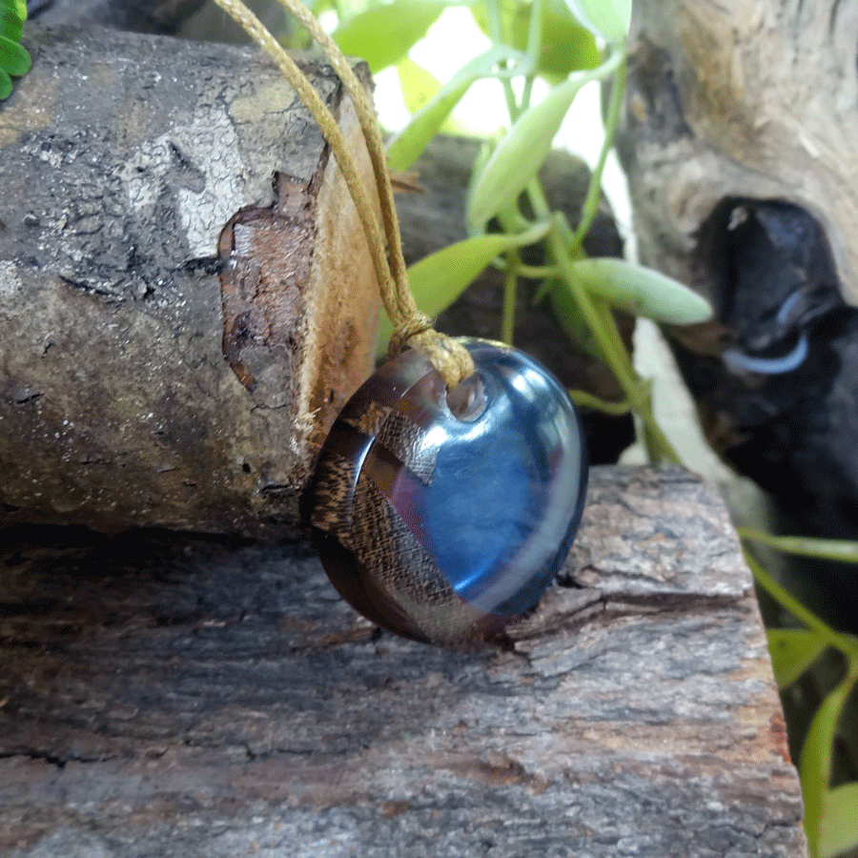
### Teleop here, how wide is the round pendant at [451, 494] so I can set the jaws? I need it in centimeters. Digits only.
3.5

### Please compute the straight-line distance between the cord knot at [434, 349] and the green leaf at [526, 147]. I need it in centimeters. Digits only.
4.1

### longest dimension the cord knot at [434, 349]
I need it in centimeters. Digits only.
1.0

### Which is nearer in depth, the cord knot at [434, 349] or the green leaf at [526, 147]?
cord knot

